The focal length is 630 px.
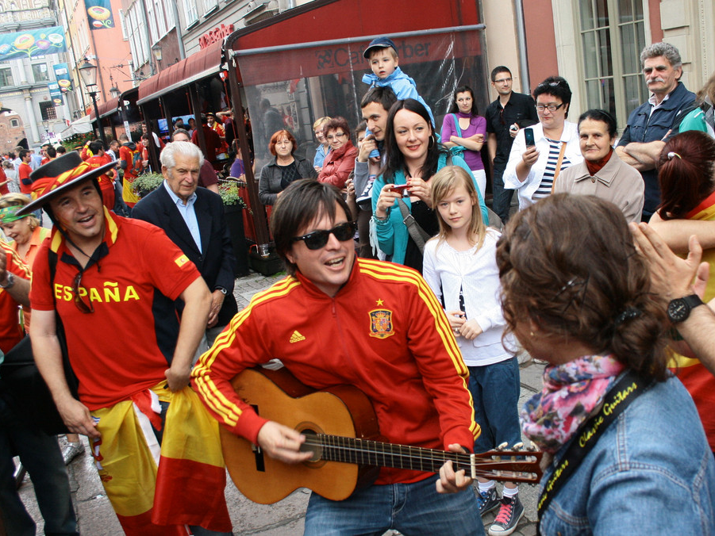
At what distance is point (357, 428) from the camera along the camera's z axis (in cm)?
228

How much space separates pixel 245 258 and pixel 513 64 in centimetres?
507

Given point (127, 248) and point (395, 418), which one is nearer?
point (395, 418)

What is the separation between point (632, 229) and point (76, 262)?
2.39 metres

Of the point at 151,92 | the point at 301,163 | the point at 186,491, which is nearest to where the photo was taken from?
the point at 186,491

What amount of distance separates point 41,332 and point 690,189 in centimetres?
291

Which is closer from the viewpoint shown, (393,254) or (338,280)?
(338,280)

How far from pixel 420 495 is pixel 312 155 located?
7.71 metres

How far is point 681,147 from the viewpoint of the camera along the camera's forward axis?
8.05 ft

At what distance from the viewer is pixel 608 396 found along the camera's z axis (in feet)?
4.09

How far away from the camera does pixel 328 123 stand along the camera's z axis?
6747 mm

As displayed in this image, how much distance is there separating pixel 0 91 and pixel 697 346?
8908 cm

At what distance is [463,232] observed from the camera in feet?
10.9

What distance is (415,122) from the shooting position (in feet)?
12.8

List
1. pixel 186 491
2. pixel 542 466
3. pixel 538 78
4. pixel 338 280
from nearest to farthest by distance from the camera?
pixel 542 466, pixel 338 280, pixel 186 491, pixel 538 78

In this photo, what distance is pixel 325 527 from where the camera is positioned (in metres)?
2.21

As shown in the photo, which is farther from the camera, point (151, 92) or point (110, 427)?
point (151, 92)

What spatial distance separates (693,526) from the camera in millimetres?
1102

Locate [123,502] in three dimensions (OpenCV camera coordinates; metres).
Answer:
(-1.09, 1.09, 3.00)

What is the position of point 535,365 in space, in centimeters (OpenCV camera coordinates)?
(144, 79, 507)

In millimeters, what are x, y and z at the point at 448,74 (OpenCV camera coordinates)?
(1423, -3006, 9782)

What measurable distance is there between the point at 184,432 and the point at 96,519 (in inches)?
68.0

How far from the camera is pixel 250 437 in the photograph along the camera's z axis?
7.71 feet
